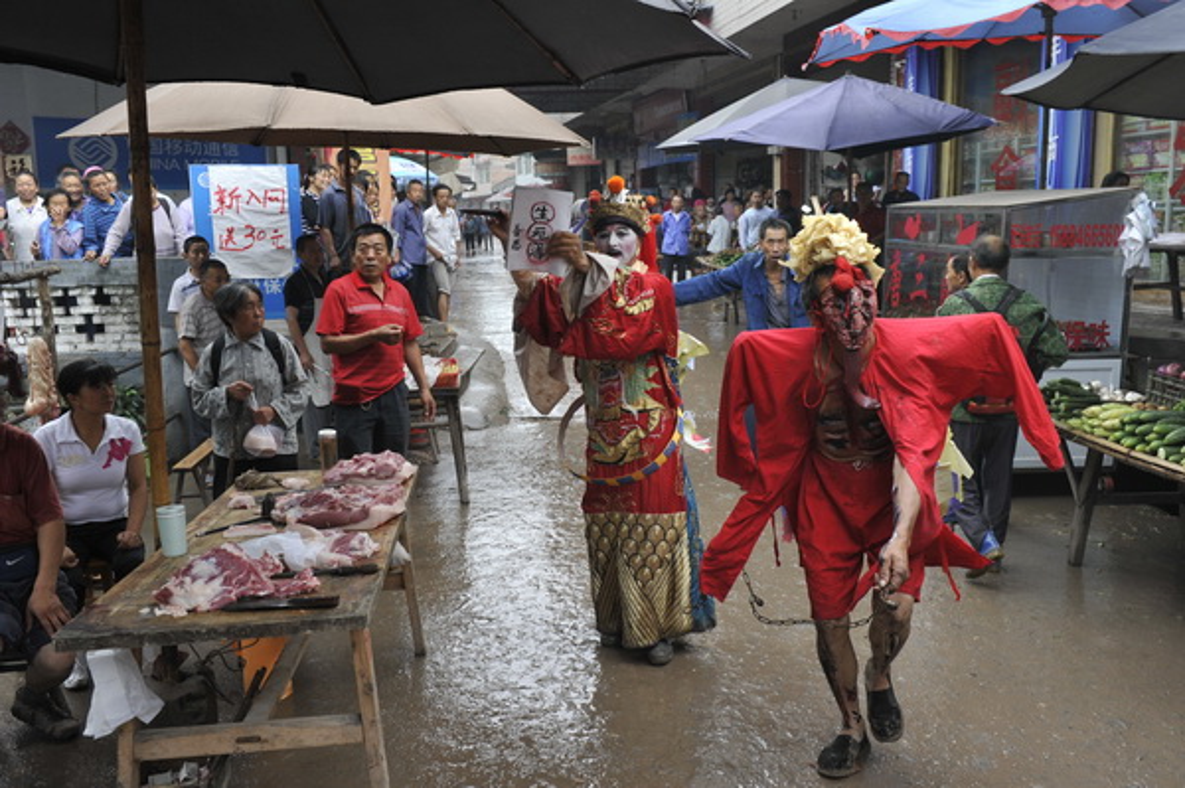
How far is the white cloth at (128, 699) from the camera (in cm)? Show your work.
Edge pixels: (108, 648), (108, 736)
Physical span ≈ 25.7 cm
Span in pixels = 736 - 648 = 88 px
Focal length ≈ 1060 px
Distance = focal length · physical span / span in pixels = 1060 · 25.7 / 88 = 309.6 cm
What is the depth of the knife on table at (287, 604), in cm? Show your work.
Edge pixels: (227, 604), (339, 602)
Physical span ≈ 33.0 cm
Span in pixels = √((339 - 227)² + (604 - 602)²) = 112 px
Distance = focal length · physical span / span in pixels = 1060 · 33.0 / 112 = 312.3 cm
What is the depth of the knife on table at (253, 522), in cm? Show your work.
Edge pixels: (196, 533), (275, 524)
Physical span ≈ 30.3 cm
Span in pixels = √((275 - 196)² + (533 - 524)²) = 80 px
Distance = focal length · physical span / span in pixels = 1060 · 30.3 / 80 = 401.5 cm
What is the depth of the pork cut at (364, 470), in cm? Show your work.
Edge pixels: (326, 471), (416, 468)
Physical span ≈ 38.9 cm
Span in pixels = √((416 - 326)² + (471 - 468)²) = 90 px
Distance = focal length · physical span / span in pixels = 1060 · 38.9 / 90 = 458.2 cm
